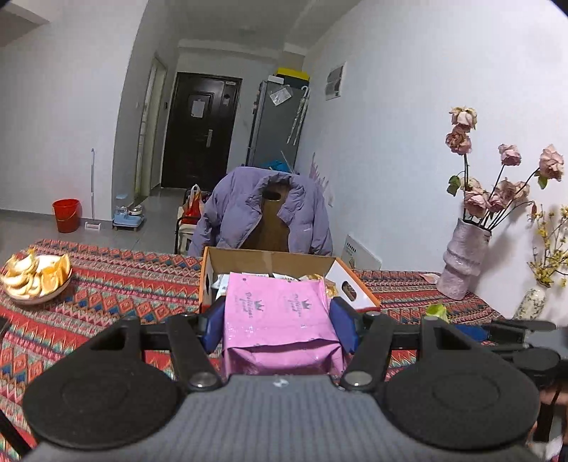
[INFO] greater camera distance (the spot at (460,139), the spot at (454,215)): The spot at (454,215)
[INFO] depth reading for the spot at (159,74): 10 feet
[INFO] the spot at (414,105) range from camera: 4 feet
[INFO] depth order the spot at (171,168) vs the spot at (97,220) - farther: The spot at (171,168)
